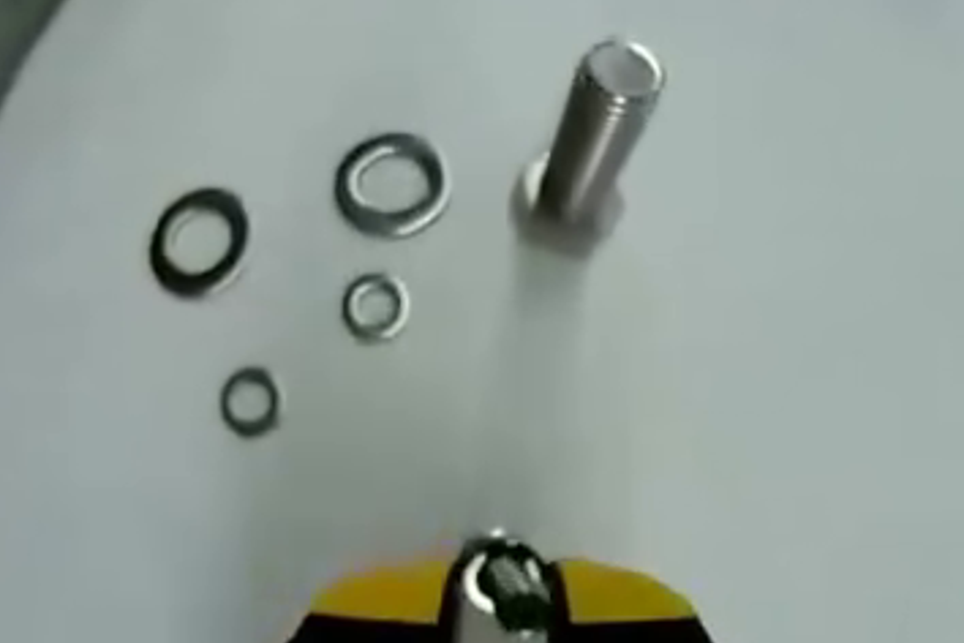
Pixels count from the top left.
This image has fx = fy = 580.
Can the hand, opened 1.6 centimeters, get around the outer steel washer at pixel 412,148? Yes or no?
no
